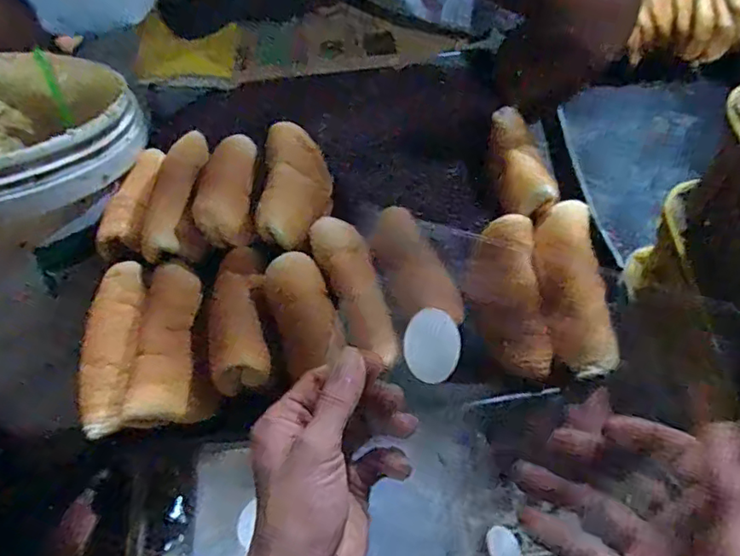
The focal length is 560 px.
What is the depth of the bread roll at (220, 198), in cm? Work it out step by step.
Endpoints: (232, 135), (224, 248)
Real size ≈ 10.8 cm
Size in the image = √((232 - 224)² + (248 - 135)²) = 113 px
Depth = focal length · real size / size in the image = 560 · 10.8 / 113 = 53.5 cm
